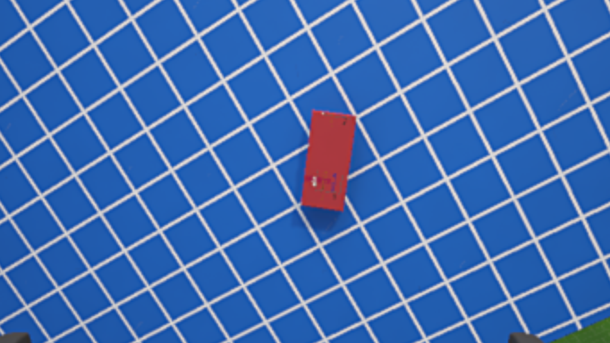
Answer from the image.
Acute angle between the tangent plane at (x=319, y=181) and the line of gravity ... 90 deg
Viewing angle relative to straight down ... 10 deg
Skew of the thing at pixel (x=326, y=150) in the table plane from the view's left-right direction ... 83 deg
